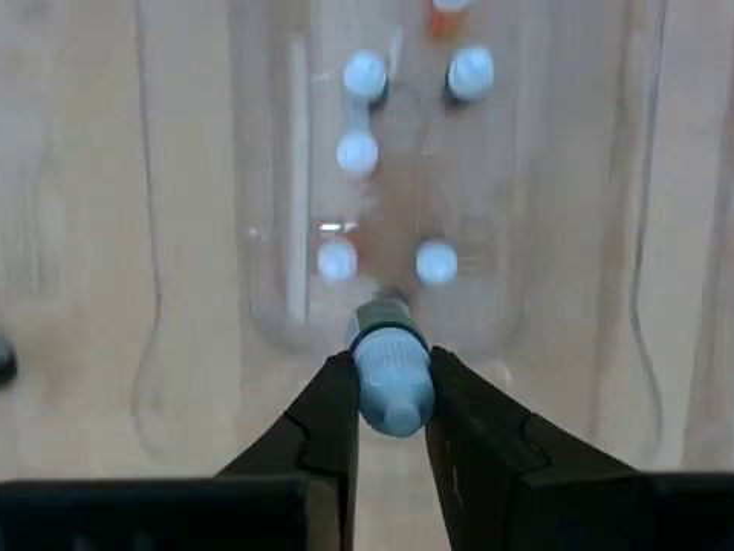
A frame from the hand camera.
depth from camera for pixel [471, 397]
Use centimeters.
8.2 cm
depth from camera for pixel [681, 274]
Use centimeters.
24.0 cm
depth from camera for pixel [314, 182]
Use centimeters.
24.3 cm
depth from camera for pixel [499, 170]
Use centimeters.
23.7 cm
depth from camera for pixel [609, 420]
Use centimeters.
25.5 cm
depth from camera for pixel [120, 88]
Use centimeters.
24.1 cm
